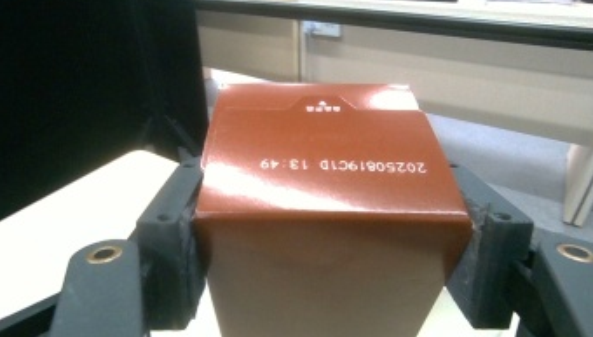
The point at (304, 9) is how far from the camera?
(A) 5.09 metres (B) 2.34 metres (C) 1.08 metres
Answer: C
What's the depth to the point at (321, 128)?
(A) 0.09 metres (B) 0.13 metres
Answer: A
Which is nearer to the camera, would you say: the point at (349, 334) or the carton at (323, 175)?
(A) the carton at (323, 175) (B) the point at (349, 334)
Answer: A
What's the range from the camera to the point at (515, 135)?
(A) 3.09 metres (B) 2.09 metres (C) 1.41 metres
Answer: B
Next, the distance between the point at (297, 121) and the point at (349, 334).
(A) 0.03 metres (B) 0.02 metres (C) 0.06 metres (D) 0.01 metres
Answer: C
